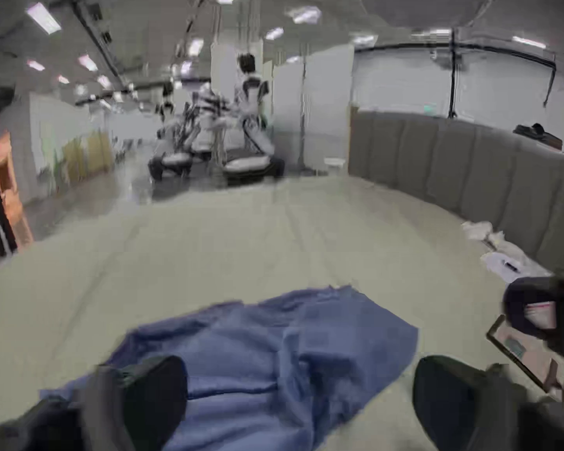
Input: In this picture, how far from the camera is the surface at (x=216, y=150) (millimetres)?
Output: 4194
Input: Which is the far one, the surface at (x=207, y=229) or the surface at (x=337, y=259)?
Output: surface at (x=207, y=229)
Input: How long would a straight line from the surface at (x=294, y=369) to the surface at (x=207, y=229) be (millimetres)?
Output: 458
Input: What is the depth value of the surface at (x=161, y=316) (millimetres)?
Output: 292
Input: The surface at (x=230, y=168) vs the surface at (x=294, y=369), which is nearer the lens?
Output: surface at (x=294, y=369)
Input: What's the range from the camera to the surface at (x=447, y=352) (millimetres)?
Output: 211
